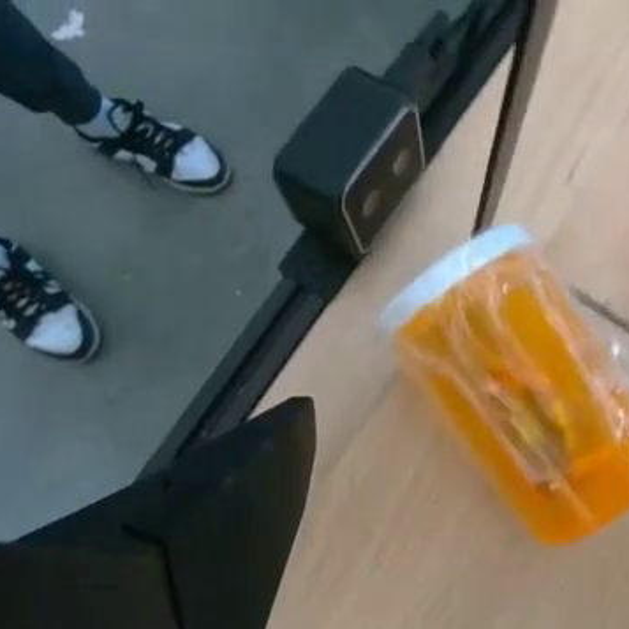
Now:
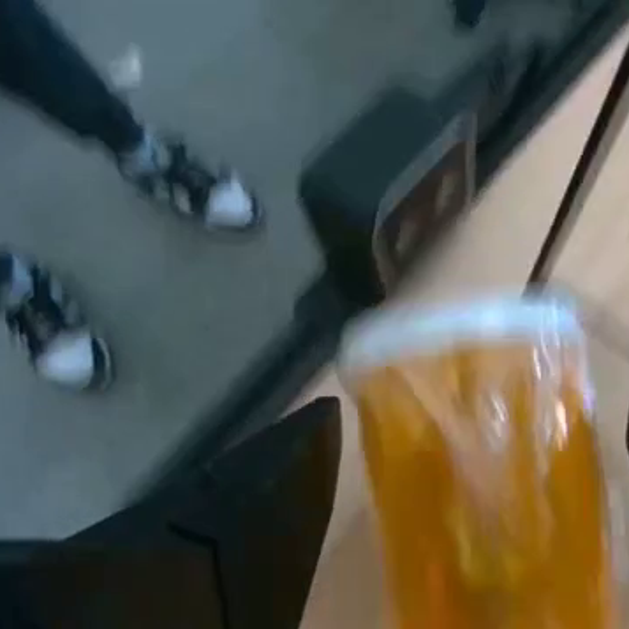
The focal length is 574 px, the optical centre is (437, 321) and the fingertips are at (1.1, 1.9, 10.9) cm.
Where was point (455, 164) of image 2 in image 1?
[406, 136]
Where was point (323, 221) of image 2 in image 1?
[297, 203]
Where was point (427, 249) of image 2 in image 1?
[391, 212]
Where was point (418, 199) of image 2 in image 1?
[376, 170]
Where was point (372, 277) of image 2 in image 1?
[349, 242]
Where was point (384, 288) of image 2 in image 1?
[360, 248]
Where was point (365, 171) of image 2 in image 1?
[331, 156]
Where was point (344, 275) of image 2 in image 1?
[324, 243]
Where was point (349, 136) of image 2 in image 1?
[312, 121]
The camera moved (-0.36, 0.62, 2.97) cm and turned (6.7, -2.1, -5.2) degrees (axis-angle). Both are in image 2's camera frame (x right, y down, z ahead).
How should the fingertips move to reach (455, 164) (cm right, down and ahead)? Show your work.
In image 1: (406, 136)
Lens distortion: small
With the camera's turn undone = (406, 136) rotated by (-6.7, 2.1, 5.2) degrees = (441, 207)
Parallax in y = 207 − 164 = 43 px
Pixels from centre = 207 − 321 = -114 px
Depth = (focal length × move down − pixels from centre × move ahead) ÷ parallax = (574 × 0.62 − (-114) × 2.97) ÷ 43 = (355.88 − (-338.58)) ÷ 43 = 694.46 ÷ 43 = 16.2 cm
Right of the camera = (x − centre x) × depth ÷ focal length = (455 − 437) × 16.2 ÷ 574 = 0.5 cm
Down from the camera = (y − centre y) × depth ÷ focal length = (164 − 321) × 16.2 ÷ 574 = -4.4 cm
From the fingertips = (right, down, depth) − fingertips = (0.5, -4.4, 16.2) − (1.1, 1.9, 10.9) = (-0.6, -6.3, 5.3) cm
Would closing now pinch that exact spot? no
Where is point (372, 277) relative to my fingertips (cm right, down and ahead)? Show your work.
In image 1: (349, 242)
Lens distortion: small
With the camera's turn undone = (349, 242) rotated by (-6.7, 2.1, 5.2) degrees = (376, 303)
Parallax in y = 303 − 277 = 26 px
Pixels from centre = 303 − 321 = -18 px
Depth = (focal length × move down − pixels from centre × move ahead) ÷ parallax = (574 × 0.62 − (-18) × 2.97) ÷ 26 = (355.88 − (-53.46)) ÷ 26 = 409.34 ÷ 26 = 15.7 cm
Right of the camera = (x − centre x) × depth ÷ focal length = (372 − 437) × 15.7 ÷ 574 = -1.8 cm
Down from the camera = (y − centre y) × depth ÷ focal length = (277 − 321) × 15.7 ÷ 574 = -1.2 cm
From the fingertips = (right, down, depth) − fingertips = (-1.8, -1.2, 15.7) − (1.1, 1.9, 10.9) = (-2.9, -3.1, 4.8) cm
Would closing now pinch that exact spot? no
